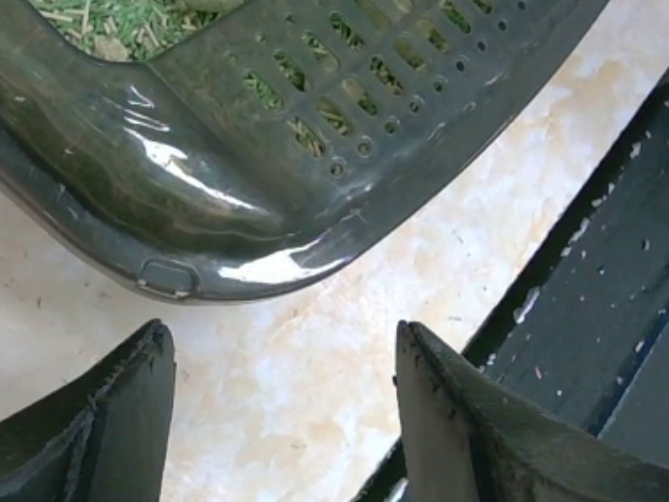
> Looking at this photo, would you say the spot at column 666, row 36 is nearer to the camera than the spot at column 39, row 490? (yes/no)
No
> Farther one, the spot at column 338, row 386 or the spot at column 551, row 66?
The spot at column 338, row 386
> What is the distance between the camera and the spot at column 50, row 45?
About 13.8 cm
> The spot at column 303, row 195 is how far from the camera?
About 16.9 cm
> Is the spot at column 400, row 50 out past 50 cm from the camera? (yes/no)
No
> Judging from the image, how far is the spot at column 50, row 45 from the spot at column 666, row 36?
About 30.0 cm
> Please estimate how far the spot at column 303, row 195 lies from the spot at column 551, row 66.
About 9.9 cm
